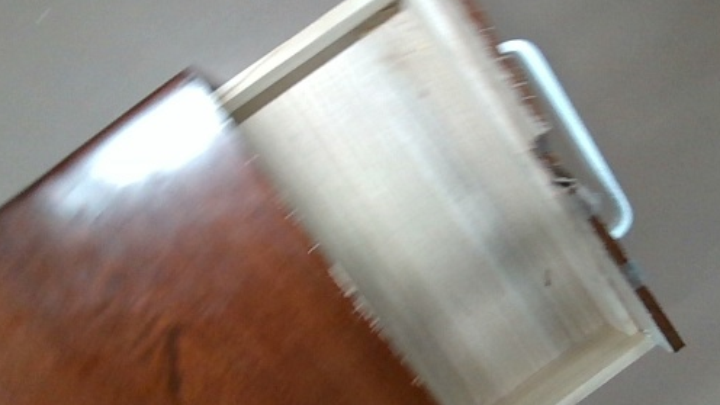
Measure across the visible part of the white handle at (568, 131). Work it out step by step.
Actual span ≈ 15.8 cm
Edge pixels: (514, 40), (628, 231)
Span in the image = √((628 − 514)² + (231 − 40)²) = 222 px
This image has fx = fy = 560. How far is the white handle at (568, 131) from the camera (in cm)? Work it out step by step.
Depth = focal length × actual span ÷ span in the image = 560 × 15.8 ÷ 222 = 39.9 cm
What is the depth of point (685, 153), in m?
0.556
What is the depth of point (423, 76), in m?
0.417
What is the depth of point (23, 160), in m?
0.518
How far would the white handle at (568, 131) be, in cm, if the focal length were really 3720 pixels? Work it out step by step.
Depth = focal length × actual span ÷ span in the image = 3720 × 15.8 ÷ 222 = 264.8 cm
